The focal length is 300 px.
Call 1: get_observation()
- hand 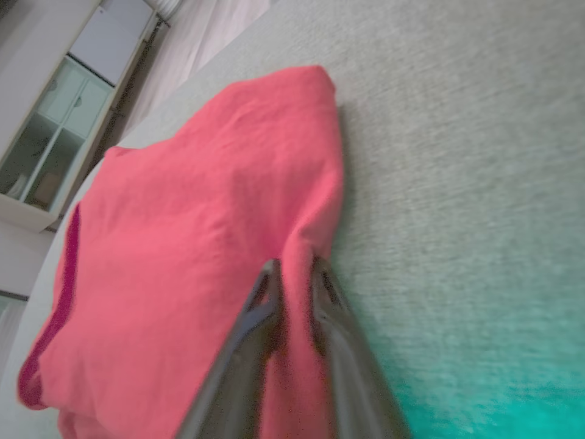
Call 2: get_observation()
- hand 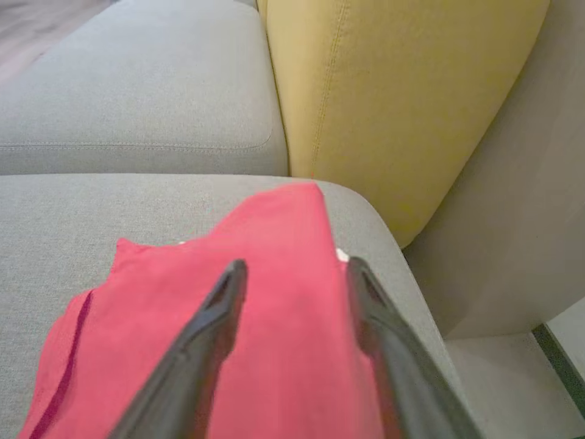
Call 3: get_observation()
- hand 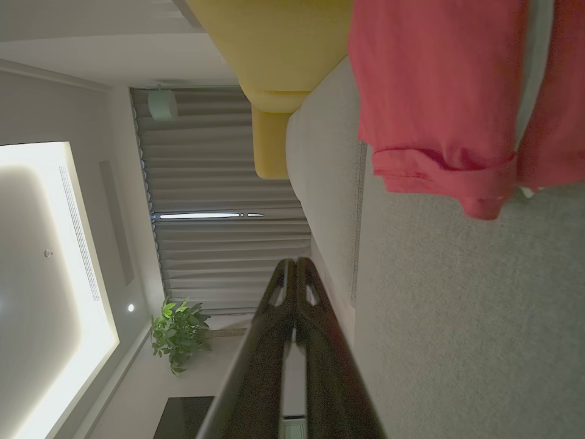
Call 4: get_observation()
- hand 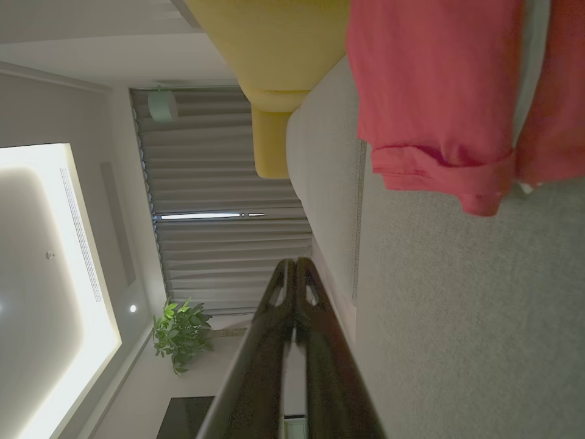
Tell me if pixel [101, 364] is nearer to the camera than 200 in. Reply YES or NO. YES.
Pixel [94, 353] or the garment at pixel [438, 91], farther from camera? It would be pixel [94, 353].
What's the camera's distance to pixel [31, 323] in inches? Maybe 91.6 in.
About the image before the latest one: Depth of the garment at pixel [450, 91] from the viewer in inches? Close to 5.1 in.
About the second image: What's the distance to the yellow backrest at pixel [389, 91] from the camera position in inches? Close to 16.2 in.
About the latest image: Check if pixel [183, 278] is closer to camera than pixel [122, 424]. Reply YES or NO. NO.
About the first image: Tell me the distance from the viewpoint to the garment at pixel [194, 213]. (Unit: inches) Roughly 4.4 in.
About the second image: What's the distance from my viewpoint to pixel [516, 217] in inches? About 18.1 in from the camera.
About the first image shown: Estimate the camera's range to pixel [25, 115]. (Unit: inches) Pixel [25, 115] sits about 65.4 in away.
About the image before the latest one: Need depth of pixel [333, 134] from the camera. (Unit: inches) I'd say 26.3 in.
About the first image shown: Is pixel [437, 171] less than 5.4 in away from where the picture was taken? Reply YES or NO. YES.
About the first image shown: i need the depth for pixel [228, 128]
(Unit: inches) Estimated at 4.6 in.
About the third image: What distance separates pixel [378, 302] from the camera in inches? Roughly 12.4 in from the viewpoint.
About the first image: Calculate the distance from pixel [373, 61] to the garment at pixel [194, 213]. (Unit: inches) About 3.8 in apart.
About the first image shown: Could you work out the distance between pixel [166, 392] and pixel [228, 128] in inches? I get 3.7 in.
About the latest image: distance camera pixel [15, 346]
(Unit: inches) Estimated at 84.6 in.
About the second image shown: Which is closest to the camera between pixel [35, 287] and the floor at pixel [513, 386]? Pixel [35, 287] is in front.
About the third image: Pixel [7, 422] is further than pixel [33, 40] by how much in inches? Looks like 17.2 in.
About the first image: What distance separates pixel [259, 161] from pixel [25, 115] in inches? Best guess: 87.2 in.
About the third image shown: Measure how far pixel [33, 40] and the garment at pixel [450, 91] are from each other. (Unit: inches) Roughly 85.8 in in a straight line.
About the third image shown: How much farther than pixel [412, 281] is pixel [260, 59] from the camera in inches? Roughly 23.5 in farther from the camera.
